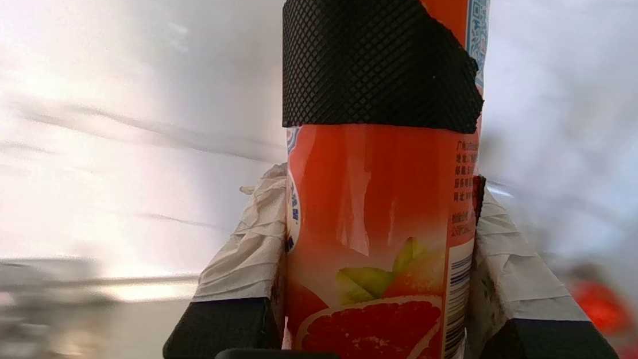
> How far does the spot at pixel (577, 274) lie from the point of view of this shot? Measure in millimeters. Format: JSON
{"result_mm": 627}
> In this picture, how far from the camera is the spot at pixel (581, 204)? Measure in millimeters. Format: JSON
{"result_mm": 537}
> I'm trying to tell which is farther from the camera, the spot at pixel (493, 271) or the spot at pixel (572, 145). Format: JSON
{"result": "spot at pixel (572, 145)"}
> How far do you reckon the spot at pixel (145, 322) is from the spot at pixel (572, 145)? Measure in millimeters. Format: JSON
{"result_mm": 638}
